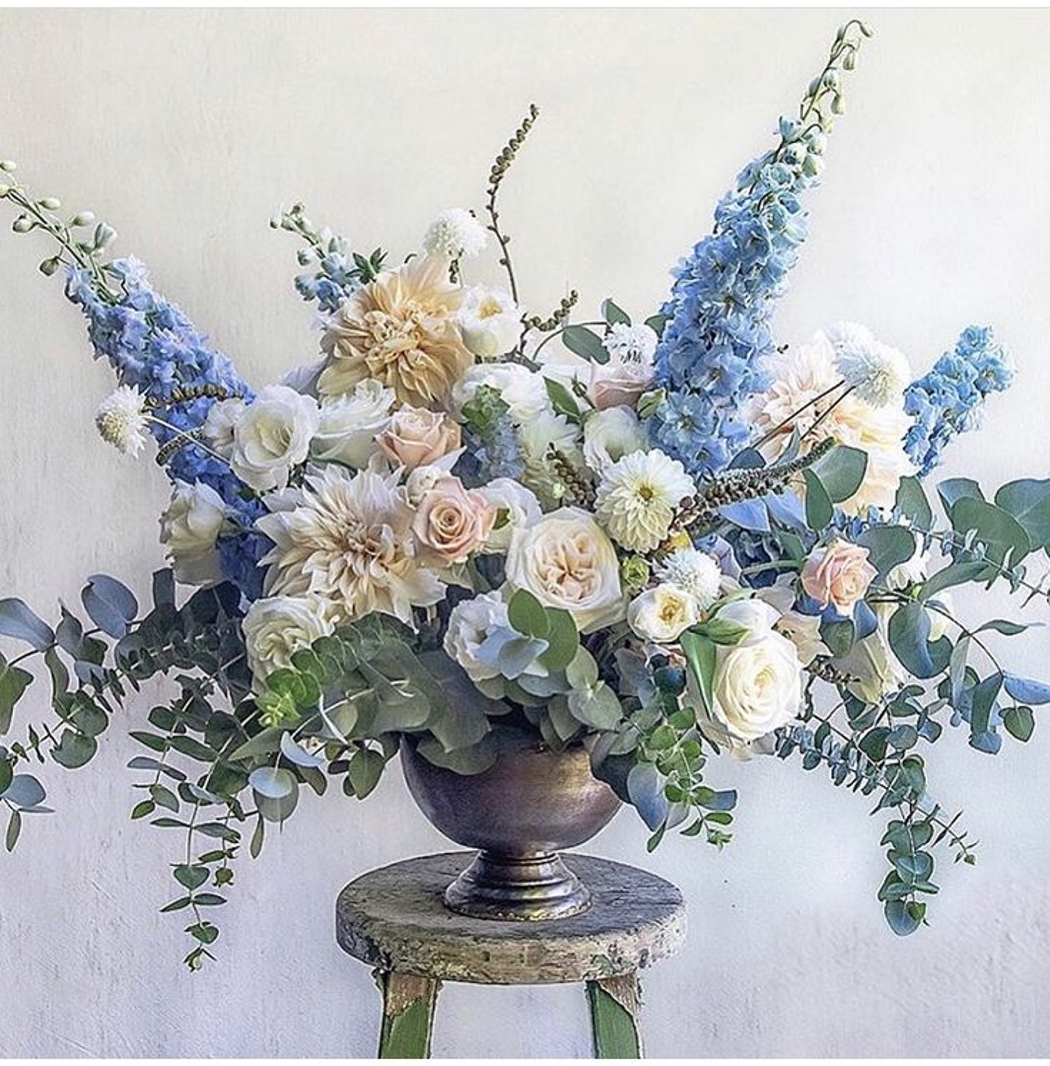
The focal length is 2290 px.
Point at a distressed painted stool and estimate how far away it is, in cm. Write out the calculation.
Position in the image: (507, 949)
Edge pixels: (339, 943), (676, 946)
Size in the image = √((676 − 339)² + (946 − 943)²) = 337 px
Real size ≈ 29.3 cm
Distance = focal length × real size / size in the image = 2290 × 29.3 / 337 = 199.1 cm
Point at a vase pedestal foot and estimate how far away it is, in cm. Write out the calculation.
Position in the image: (517, 888)
Edge pixels: (447, 888), (589, 890)
Size in the image = √((589 − 447)² + (890 − 888)²) = 142 px
Real size ≈ 12.5 cm
Distance = focal length × real size / size in the image = 2290 × 12.5 / 142 = 201.6 cm
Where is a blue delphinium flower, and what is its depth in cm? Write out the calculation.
Position in the image: (163, 370)
Edge pixels: (112, 265), (260, 590)
Size in the image = √((260 − 112)² + (590 − 265)²) = 357 px
Real size ≈ 30.8 cm
Distance = focal length × real size / size in the image = 2290 × 30.8 / 357 = 197.6 cm
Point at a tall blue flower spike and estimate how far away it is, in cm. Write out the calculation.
Position in the image: (739, 283)
Edge pixels: (675, 455), (855, 22)
Size in the image = √((855 − 675)² + (455 − 22)²) = 469 px
Real size ≈ 37.4 cm
Distance = focal length × real size / size in the image = 2290 × 37.4 / 469 = 182.6 cm
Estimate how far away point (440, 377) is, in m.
1.953
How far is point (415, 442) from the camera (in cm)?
187.1
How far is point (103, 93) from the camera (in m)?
2.628
